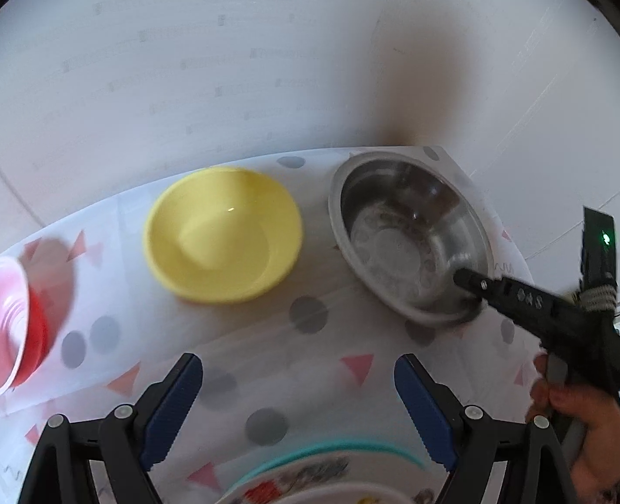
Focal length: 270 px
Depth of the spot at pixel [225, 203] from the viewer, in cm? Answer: It's roughly 23.5 centimeters from the lens.
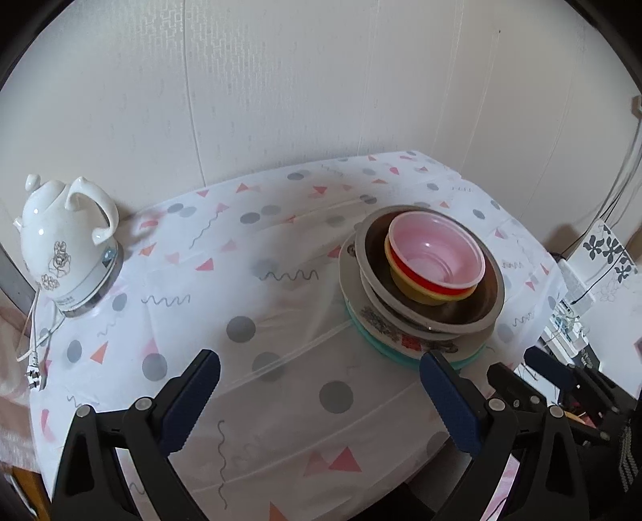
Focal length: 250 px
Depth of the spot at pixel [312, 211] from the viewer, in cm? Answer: It's roughly 37.6 centimeters from the lens.
